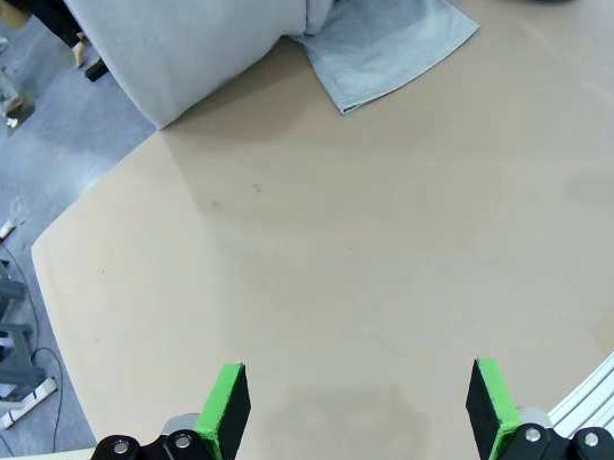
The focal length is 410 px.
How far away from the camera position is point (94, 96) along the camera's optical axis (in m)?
1.957

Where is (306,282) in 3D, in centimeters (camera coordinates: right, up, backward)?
(0.0, -5.7, -44.7)

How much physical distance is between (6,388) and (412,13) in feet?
7.069

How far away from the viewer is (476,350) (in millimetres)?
380

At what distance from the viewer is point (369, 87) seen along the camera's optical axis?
49.9 cm

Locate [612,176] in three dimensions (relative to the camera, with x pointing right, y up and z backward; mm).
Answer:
(359, 66, -389)

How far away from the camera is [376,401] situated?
39.1 centimetres

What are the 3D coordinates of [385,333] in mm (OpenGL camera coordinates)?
(81, -106, -409)

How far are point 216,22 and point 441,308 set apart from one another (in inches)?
15.68

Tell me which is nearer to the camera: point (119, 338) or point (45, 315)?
point (119, 338)

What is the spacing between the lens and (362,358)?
1.335 ft

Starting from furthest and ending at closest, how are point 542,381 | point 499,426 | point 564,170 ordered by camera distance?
point 564,170, point 542,381, point 499,426

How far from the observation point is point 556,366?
0.352 metres

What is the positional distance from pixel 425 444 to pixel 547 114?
1.311ft

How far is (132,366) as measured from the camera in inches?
18.50

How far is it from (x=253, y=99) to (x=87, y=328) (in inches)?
15.39

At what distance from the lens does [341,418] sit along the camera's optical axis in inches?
15.49

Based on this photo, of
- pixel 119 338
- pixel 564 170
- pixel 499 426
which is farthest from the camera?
pixel 119 338

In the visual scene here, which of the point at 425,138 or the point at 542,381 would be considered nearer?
the point at 542,381

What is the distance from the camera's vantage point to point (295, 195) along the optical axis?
1.579ft

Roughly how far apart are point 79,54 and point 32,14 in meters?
0.400

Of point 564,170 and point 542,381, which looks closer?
point 542,381

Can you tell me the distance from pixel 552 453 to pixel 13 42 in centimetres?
387.9
